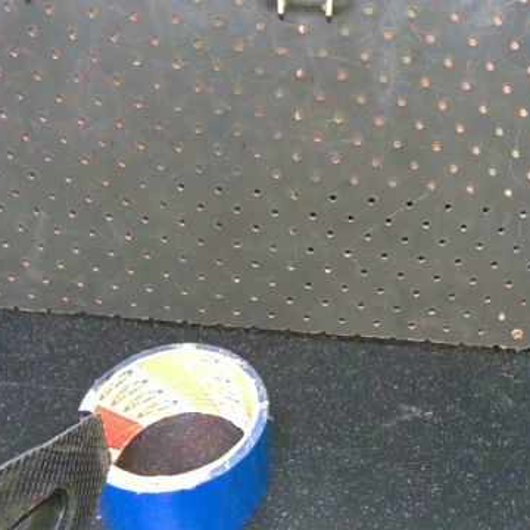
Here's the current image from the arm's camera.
I need to know whether the perforated pegboard near (492, 171) is less than 60 centimetres from the hand's fingertips.
yes

tcp to the blue tape roll near (208, 499) along the approach axis, how far
Roughly is fine. Spell it out.
six centimetres

In the wrist camera image, what side-to-side and up-down translation aligns the tool tip with the blue tape roll near (208, 499)? Roughly is fine. Spell it out.
six centimetres left and eleven centimetres down

